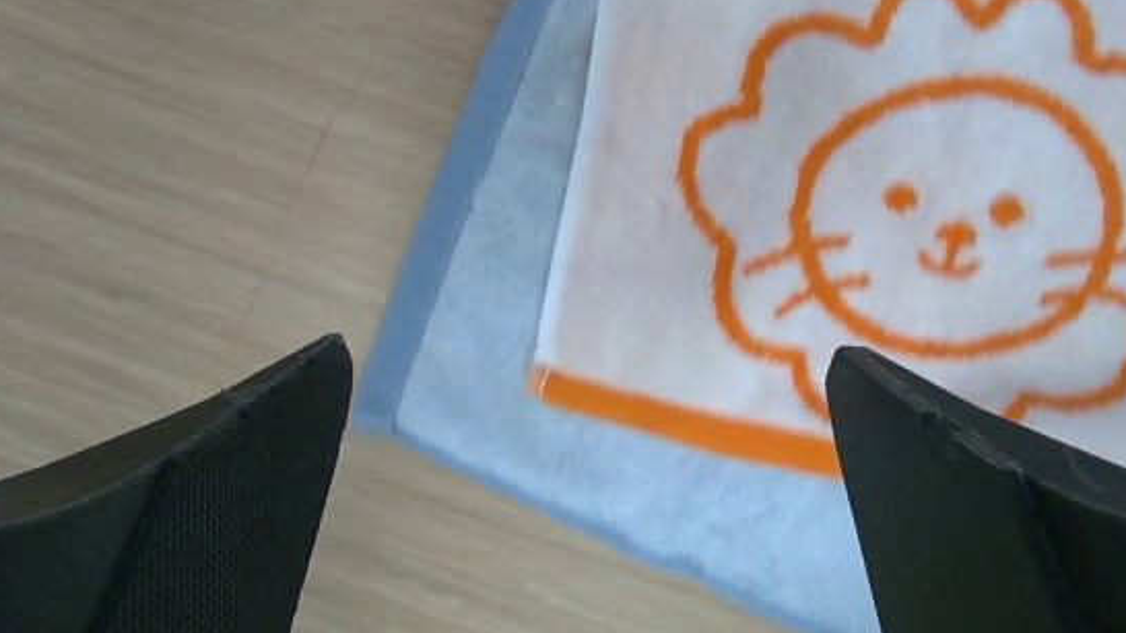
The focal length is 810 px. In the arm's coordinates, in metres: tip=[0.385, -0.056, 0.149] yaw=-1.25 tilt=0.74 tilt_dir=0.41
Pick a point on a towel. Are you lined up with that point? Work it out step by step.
Towel: at (931, 100)
Where the gripper would land if lowered straight down: (634, 254)
Error right in the image: about 0.098 m
Error up in the image: about 0.053 m
Image right, in the arm's axes = (cos(yaw), sin(yaw)) = (cos(-1.25), sin(-1.25)) = (0.315, -0.949)
Image up, in the arm's axes = (-sin(yaw), cos(yaw)) = (0.949, 0.315)
Move = error right * image right + error up * image up = 0.098 * (0.315, -0.949) + 0.053 * (0.949, 0.315) = (0.081, -0.076) m
Target = tip + move = (0.385, -0.056) + (0.081, -0.076) = (0.466, -0.132) m
Length of the move = sqrt(0.081^2 + (-0.076)^2) = 0.111 m
Lined up (within 0.02 m)? 0.111 >= 0.02, so no
